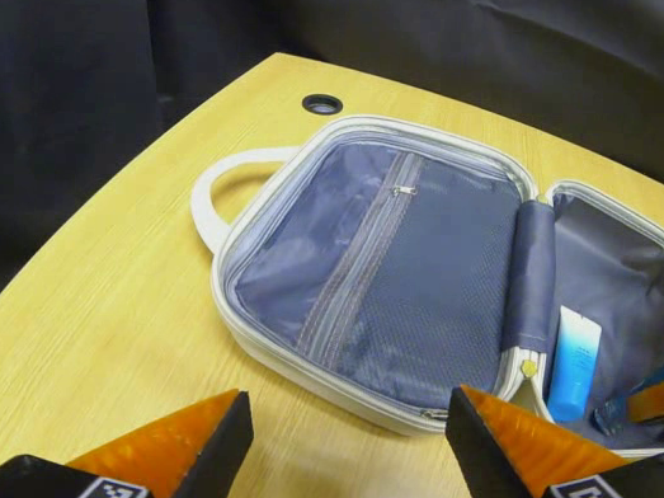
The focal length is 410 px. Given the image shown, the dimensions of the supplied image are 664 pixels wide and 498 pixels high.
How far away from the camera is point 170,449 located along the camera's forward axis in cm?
9.9

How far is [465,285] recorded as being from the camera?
0.948ft

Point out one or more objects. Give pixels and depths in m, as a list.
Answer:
- white-and-blue tube [573, 362]: 0.272 m
- suitcase [385, 276]: 0.289 m
- wooden table [118, 314]: 0.285 m

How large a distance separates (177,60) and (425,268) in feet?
1.993

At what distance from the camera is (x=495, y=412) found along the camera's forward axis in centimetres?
12.1

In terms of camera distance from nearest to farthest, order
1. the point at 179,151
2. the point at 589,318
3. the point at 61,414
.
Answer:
1. the point at 61,414
2. the point at 589,318
3. the point at 179,151

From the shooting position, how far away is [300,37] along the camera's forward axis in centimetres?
55.7

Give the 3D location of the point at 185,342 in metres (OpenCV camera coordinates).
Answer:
(-0.109, 0.080, 0.280)

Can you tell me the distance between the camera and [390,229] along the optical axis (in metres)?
0.318

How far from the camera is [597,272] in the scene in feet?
1.189

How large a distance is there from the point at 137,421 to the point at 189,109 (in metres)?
0.653

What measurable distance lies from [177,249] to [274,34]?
45.8cm

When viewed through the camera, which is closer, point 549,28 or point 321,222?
point 321,222

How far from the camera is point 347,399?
0.235 meters

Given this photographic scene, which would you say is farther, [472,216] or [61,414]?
[472,216]

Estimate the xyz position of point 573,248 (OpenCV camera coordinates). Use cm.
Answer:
(25.9, 0.2, 38.0)

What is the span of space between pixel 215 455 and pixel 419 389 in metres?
0.164

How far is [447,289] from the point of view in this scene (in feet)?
0.939
